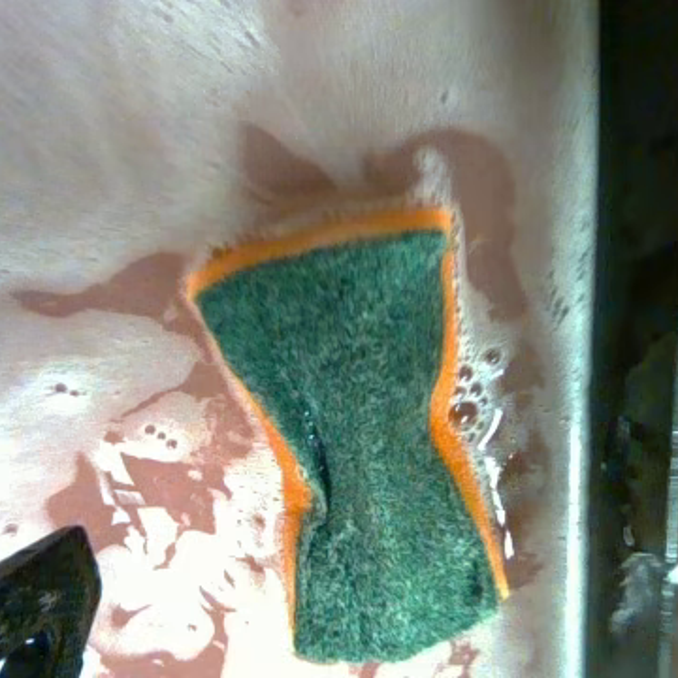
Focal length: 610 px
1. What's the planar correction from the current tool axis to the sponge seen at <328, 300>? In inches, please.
It's 0.5 in to the left and 1.1 in up.
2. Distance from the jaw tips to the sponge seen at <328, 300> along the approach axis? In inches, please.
1.5 in.
